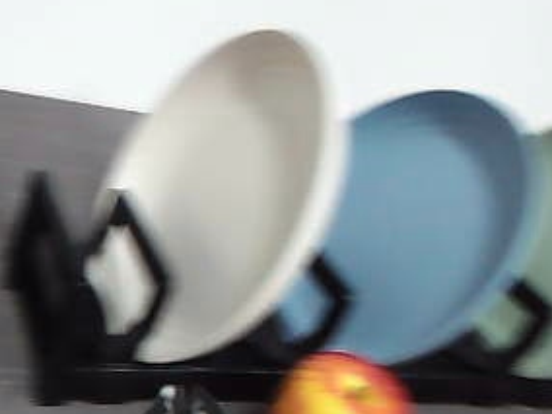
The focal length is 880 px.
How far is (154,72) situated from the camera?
0.885m

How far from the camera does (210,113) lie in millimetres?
563

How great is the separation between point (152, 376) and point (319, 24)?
55.1 cm

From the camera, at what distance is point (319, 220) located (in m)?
0.425

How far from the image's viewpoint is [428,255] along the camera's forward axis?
22.05 inches

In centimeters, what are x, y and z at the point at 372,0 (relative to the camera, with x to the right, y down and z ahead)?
(9.9, -21.5, 95.0)

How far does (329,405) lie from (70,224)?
0.275 meters

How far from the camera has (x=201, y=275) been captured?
51.0 cm

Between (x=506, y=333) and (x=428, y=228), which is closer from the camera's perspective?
(x=428, y=228)

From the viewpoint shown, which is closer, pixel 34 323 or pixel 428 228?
pixel 34 323

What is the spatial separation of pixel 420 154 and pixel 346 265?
90 millimetres

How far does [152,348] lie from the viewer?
489 millimetres

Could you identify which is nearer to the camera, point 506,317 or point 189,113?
point 189,113

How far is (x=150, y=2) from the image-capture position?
0.842 meters

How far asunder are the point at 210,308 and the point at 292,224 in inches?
2.65

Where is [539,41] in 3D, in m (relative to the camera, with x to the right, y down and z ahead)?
(0.301, -0.190, 1.070)

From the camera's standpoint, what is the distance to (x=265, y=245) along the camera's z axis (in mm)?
481

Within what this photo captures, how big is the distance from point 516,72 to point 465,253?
1.962 feet

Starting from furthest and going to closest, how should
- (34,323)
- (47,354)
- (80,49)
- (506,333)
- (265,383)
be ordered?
1. (80,49)
2. (506,333)
3. (265,383)
4. (34,323)
5. (47,354)

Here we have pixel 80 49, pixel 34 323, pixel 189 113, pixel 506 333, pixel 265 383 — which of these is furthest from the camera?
pixel 80 49

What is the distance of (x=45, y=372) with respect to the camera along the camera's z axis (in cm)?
45.2

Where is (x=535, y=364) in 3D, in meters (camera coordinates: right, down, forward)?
(0.176, 0.108, 0.622)

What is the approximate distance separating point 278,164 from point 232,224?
4.5 cm
